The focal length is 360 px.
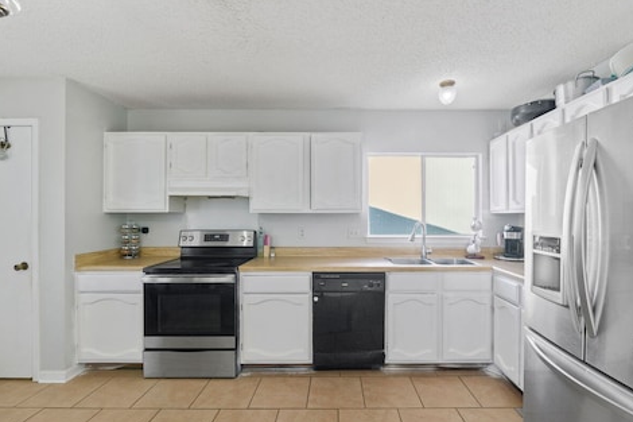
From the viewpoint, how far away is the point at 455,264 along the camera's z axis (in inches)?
124

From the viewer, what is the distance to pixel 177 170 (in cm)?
346

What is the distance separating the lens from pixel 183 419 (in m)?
2.39

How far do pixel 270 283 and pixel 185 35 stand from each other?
1875mm

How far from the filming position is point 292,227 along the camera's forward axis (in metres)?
3.70

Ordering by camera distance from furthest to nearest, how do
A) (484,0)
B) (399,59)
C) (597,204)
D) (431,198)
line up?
1. (431,198)
2. (399,59)
3. (484,0)
4. (597,204)

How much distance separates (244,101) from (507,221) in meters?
2.86

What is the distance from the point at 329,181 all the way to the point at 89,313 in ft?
7.54

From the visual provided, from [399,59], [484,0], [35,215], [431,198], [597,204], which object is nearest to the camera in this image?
[597,204]

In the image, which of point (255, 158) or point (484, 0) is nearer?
point (484, 0)

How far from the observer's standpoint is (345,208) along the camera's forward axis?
3.39 metres

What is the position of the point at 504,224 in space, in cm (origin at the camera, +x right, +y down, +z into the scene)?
(193, 14, 358)

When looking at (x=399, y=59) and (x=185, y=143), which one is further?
(x=185, y=143)

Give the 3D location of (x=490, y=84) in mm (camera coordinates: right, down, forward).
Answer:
(1434, -1037, 2874)

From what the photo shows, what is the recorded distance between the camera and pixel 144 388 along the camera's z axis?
2843 mm

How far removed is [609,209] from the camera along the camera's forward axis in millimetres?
1256

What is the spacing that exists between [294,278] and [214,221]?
1.20 meters

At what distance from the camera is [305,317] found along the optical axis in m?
3.00

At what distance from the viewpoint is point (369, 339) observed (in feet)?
9.75

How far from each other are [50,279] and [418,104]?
3.49 m

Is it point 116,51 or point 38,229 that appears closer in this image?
point 116,51

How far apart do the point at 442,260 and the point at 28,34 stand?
3482 millimetres

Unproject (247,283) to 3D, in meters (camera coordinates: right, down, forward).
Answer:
(-0.56, 0.60, 3.03)
